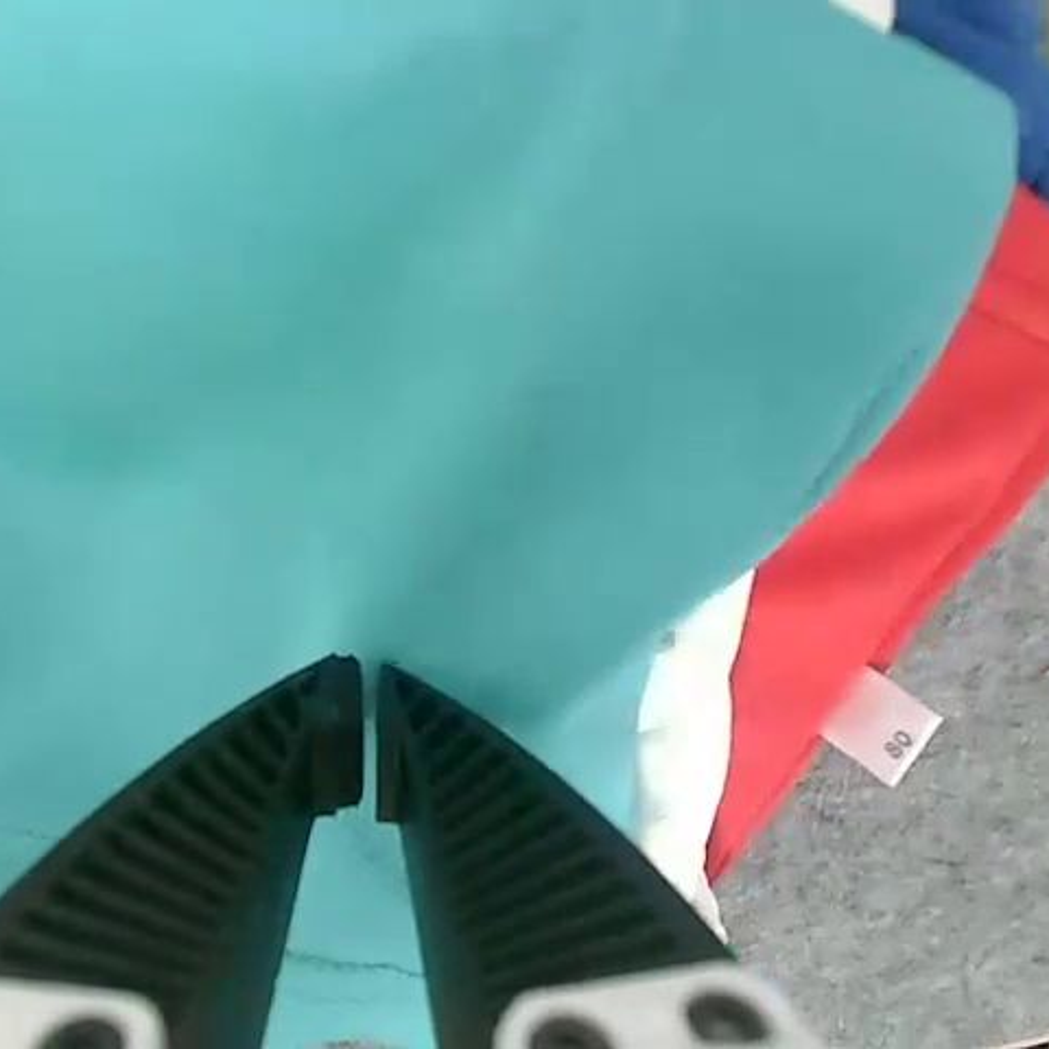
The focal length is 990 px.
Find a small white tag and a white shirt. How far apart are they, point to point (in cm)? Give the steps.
Small white tag: pixel (892, 728), depth ≈ 18.4 cm
White shirt: pixel (680, 722), depth ≈ 16.9 cm
Offset in the image plane ≈ 4.4 cm
Depth offset = 18.4 - 16.9 = 1.5 cm
Distance = √(offset in the image plane² + depth offset²) = √(4.4² + 1.5²) = 4.6 cm
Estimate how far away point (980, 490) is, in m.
0.17
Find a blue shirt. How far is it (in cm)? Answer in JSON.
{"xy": [999, 66], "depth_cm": 17.1}
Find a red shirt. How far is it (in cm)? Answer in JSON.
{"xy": [903, 505], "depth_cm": 17.5}
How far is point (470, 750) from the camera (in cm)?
11.3
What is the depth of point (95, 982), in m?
0.08
